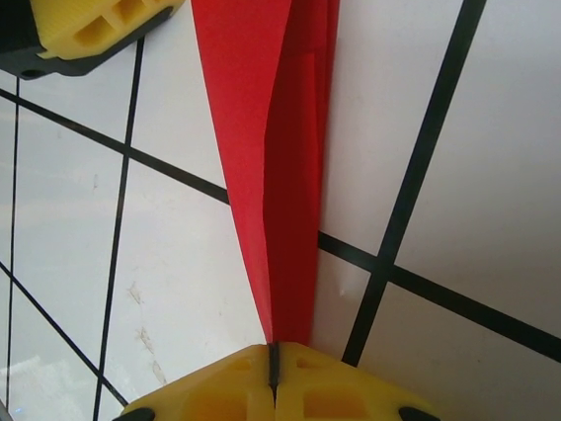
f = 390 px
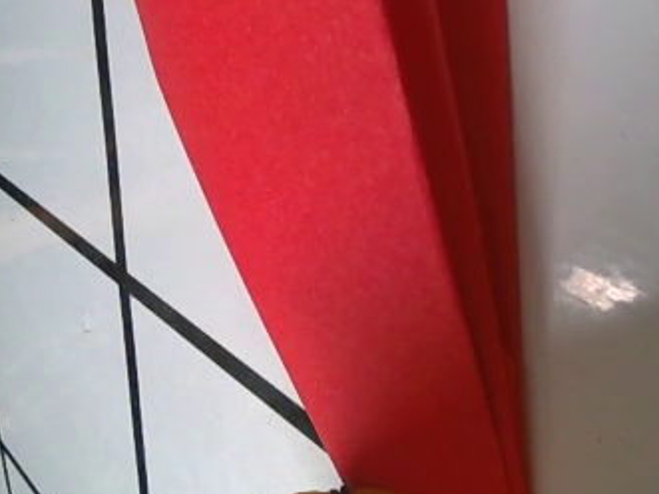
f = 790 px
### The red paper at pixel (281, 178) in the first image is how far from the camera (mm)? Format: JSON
{"estimate_mm": 92}

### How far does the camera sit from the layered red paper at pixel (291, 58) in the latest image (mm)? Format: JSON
{"estimate_mm": 71}

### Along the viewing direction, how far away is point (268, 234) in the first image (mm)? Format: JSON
{"estimate_mm": 92}

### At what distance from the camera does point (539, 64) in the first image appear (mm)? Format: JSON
{"estimate_mm": 67}

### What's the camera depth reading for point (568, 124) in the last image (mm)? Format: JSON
{"estimate_mm": 60}

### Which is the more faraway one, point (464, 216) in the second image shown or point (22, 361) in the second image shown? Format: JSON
{"estimate": "point (22, 361) in the second image shown"}

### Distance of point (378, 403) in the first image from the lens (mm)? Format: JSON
{"estimate_mm": 63}

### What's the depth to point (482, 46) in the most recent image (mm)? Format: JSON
{"estimate_mm": 62}

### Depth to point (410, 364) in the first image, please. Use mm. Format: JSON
{"estimate_mm": 84}

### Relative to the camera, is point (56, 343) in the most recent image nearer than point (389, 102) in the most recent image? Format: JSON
{"estimate": false}

